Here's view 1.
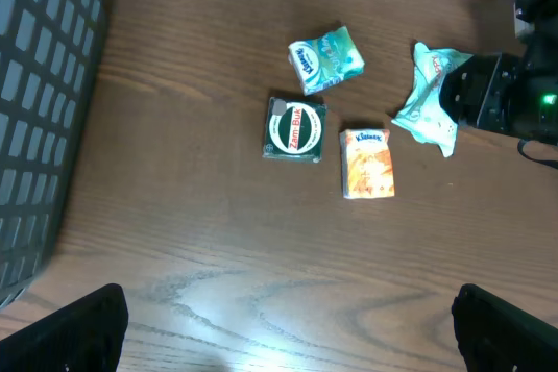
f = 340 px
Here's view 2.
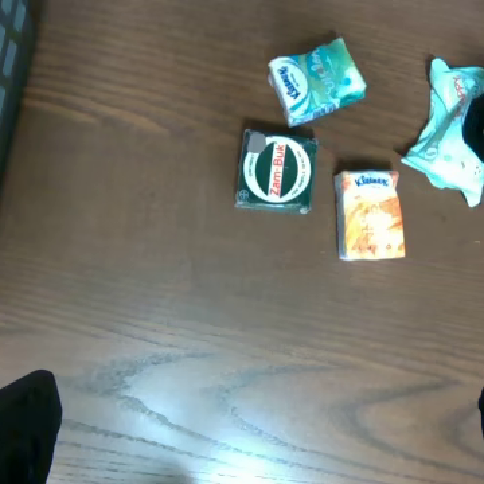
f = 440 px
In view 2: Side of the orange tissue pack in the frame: right.
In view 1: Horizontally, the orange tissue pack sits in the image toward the right.
